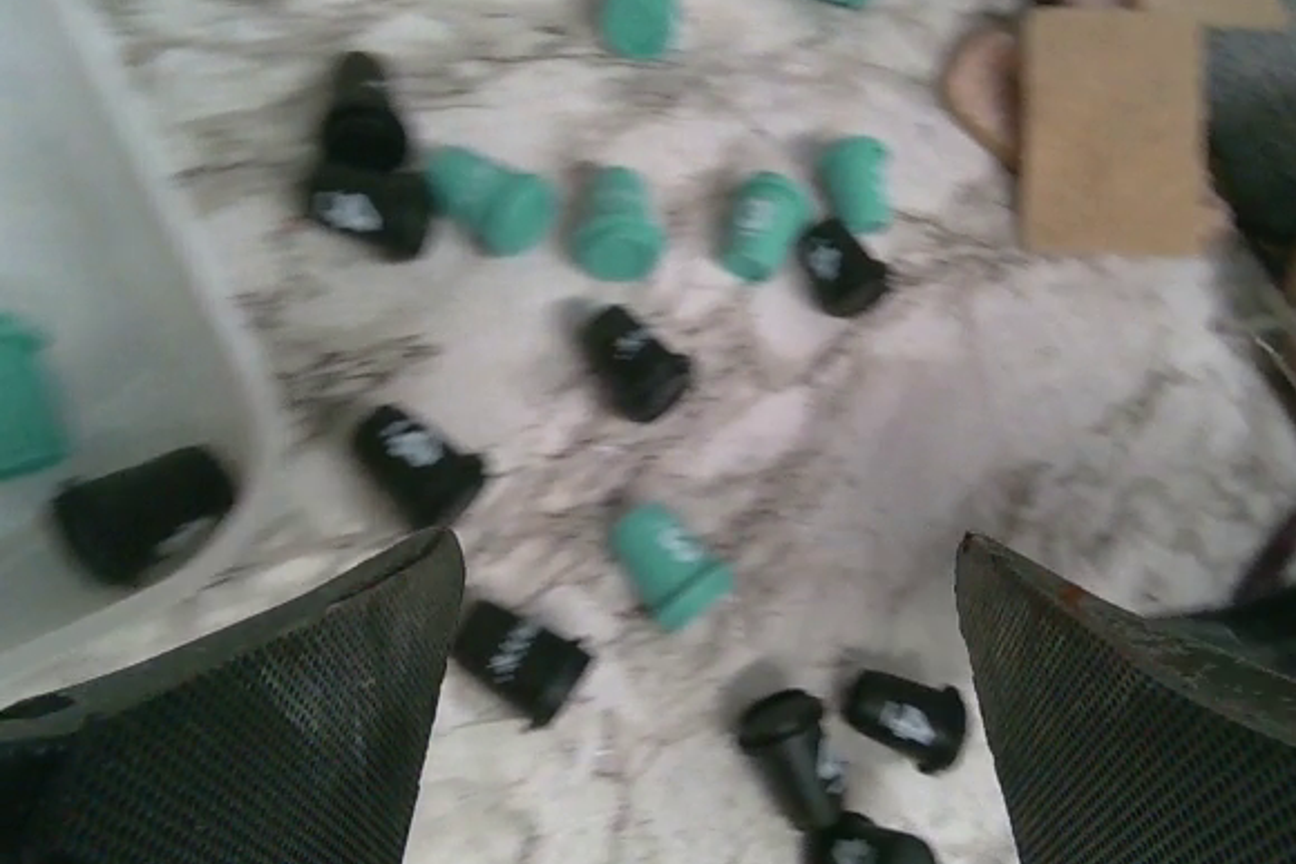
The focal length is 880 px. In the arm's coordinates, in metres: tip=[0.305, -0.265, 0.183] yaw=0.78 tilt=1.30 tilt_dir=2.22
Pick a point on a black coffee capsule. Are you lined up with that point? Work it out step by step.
Black coffee capsule: pixel (528, 664)
Going straight down, the gripper lands at: (493, 667)
Gap right in the picture ~ 0.010 m
Gap up in the picture ~ 0.001 m
Picture right, in the arm's axes = (cos(yaw), sin(yaw)) = (cos(0.78), sin(0.78)) = (0.711, 0.703)
Picture up, in the arm's axes = (-sin(yaw), cos(yaw)) = (-0.703, 0.711)
Move = gap right * picture right + gap up * picture up = 0.010 * (0.711, 0.703) + 0.001 * (-0.703, 0.711) = (0.006, 0.008) m
New position = tip + move = (0.305, -0.265) + (0.006, 0.008) = (0.311, -0.257) m
Length of the move = sqrt(0.006**2 + 0.008**2) = 0.010 m
Lined up (within 0.02 m)? 0.010 < 0.02, so yes
